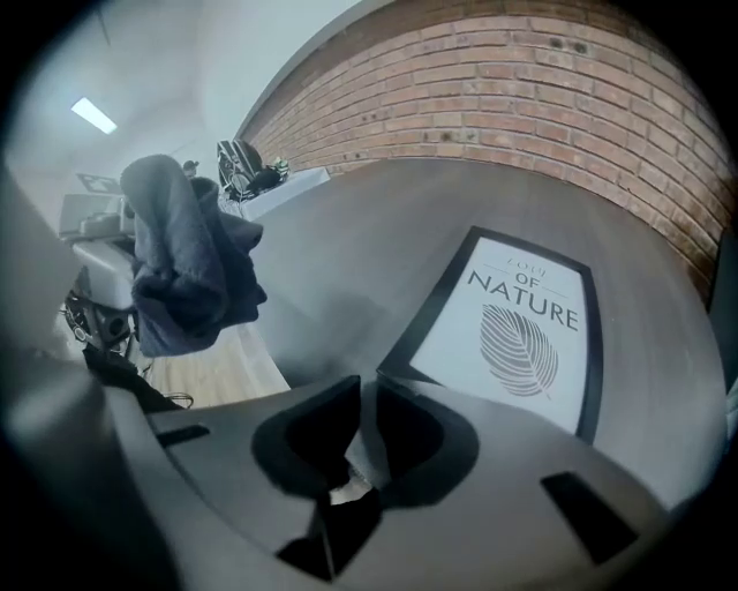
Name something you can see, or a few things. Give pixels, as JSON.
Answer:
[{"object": "hanging blue cloth", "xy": [186, 260]}]

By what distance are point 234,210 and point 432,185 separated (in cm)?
124.1

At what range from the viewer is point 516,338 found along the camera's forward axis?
103 millimetres

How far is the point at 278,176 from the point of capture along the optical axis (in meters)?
0.89

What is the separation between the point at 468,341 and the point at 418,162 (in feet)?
2.32

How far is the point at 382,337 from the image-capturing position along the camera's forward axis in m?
0.14

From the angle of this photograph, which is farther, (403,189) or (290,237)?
(403,189)

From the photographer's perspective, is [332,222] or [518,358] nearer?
[518,358]

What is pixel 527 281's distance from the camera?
0.425ft

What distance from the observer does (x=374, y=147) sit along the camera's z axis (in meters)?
0.71

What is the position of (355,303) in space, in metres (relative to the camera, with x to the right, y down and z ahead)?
(-0.010, 0.009, 0.166)

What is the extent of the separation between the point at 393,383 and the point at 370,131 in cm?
100.6

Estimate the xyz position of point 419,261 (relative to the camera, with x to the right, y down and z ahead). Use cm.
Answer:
(5.8, -3.5, 18.5)

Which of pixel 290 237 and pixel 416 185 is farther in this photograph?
pixel 416 185

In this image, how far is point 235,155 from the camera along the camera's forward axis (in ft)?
2.39

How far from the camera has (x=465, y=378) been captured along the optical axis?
0.10m

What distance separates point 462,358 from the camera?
10.7 cm

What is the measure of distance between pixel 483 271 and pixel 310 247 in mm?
233
